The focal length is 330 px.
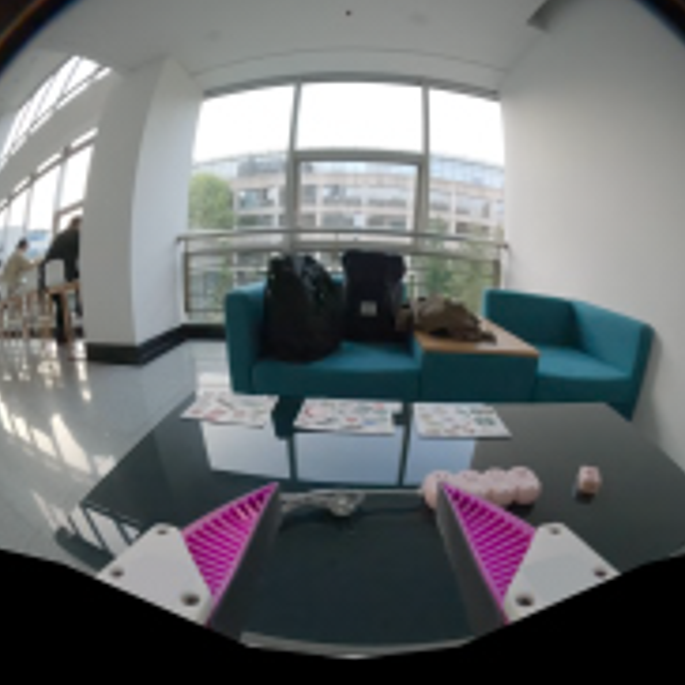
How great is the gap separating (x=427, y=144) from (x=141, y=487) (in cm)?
343.9

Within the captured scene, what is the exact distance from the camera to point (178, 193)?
2.855 metres

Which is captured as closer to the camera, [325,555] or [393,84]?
[325,555]

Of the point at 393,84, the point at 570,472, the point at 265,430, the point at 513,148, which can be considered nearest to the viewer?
the point at 570,472

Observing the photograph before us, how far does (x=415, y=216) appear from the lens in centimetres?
300.7

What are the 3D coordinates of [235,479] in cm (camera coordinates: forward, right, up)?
(48.6, -17.8, -22.2)

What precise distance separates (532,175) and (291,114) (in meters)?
2.423

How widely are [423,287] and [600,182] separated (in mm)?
1988

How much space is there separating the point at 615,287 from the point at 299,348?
1.641 m

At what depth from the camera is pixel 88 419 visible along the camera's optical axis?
150.2 centimetres

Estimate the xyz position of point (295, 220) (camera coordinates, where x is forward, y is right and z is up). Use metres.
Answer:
(3.125, -0.475, 1.228)

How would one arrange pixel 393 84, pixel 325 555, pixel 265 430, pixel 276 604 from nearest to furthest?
pixel 276 604 < pixel 325 555 < pixel 265 430 < pixel 393 84

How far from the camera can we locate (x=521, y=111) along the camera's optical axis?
2.075m

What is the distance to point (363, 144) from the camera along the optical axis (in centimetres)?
288.6

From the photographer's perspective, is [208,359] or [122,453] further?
[208,359]

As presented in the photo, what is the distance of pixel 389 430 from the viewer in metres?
0.658

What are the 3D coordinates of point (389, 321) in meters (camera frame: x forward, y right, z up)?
(1.476, 0.211, 0.095)

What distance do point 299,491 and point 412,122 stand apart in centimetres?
348.9

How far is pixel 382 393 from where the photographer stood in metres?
1.117

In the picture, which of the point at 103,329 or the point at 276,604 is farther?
the point at 103,329

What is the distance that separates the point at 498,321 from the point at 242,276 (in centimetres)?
251.2

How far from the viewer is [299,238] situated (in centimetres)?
311.4

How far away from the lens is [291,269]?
108.2 centimetres
